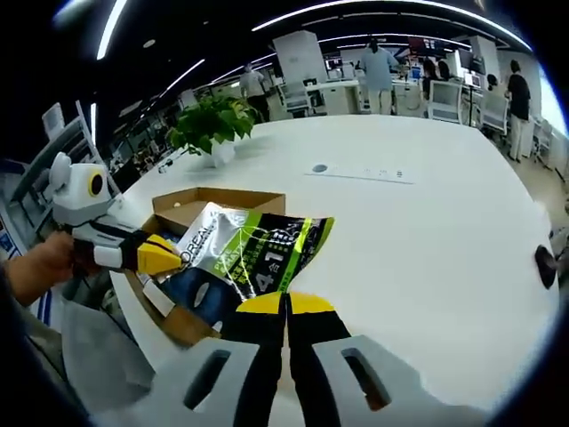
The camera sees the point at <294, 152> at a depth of 62 cm.
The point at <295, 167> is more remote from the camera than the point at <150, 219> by 16 cm.
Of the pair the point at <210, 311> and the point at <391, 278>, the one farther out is the point at <391, 278>.
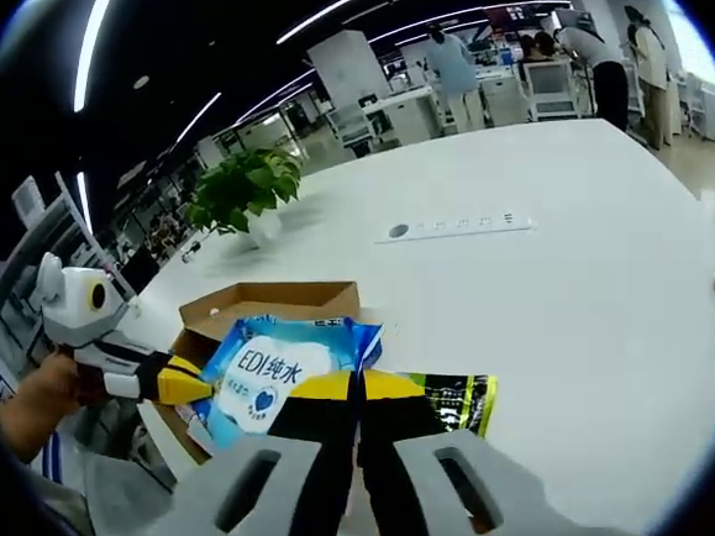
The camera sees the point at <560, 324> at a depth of 22 cm.
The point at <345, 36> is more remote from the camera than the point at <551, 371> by 354 cm.
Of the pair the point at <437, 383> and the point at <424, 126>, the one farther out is the point at <424, 126>.
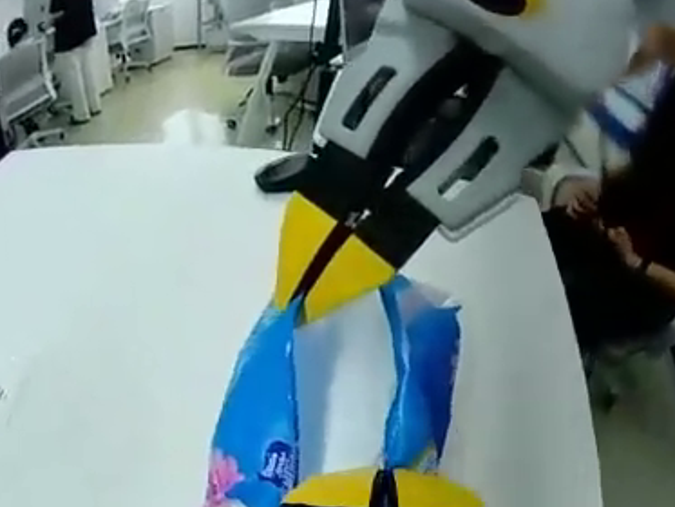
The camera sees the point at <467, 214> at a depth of 12 cm.
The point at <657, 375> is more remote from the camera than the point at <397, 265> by 101 cm.
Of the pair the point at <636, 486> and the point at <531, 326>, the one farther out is the point at <636, 486>.
